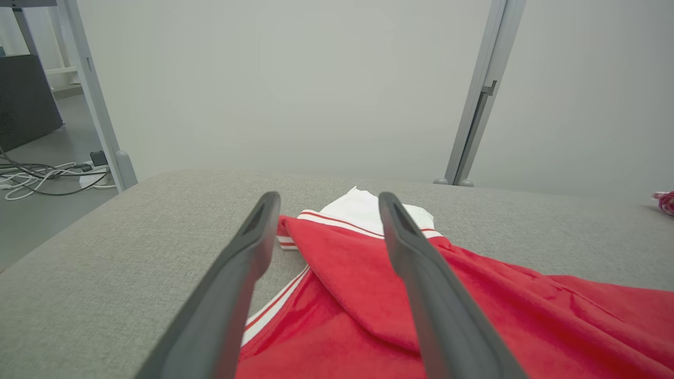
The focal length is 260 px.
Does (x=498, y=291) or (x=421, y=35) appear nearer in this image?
(x=498, y=291)

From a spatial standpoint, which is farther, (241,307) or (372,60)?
(372,60)

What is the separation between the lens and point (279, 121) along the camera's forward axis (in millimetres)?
704

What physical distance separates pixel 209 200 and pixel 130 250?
0.11 m

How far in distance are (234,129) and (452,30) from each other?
0.60 meters

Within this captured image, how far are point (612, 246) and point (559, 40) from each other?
48.8 centimetres

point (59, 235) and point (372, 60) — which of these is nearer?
point (59, 235)

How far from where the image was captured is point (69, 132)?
1643 mm

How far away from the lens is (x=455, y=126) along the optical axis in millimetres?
657

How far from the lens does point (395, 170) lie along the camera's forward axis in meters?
0.73

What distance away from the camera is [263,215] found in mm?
87

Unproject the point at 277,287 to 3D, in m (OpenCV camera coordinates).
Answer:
(-0.051, 0.090, 0.225)

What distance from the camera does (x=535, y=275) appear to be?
0.22 metres

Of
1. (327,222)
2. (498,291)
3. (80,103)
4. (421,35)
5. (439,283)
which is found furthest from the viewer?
(80,103)

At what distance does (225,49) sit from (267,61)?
109 millimetres

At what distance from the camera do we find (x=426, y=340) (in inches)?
2.45

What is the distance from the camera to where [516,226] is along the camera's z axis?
1.042ft

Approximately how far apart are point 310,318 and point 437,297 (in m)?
0.15

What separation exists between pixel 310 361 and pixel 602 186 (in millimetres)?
931

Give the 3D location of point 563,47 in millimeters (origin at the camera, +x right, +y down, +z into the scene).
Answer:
(503, -304, 542)

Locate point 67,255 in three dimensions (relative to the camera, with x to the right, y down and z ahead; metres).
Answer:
(-0.282, 0.075, 0.259)

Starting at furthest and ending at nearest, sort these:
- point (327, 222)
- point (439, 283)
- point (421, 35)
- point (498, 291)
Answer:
point (421, 35) → point (327, 222) → point (498, 291) → point (439, 283)

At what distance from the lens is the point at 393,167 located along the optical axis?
73.1cm
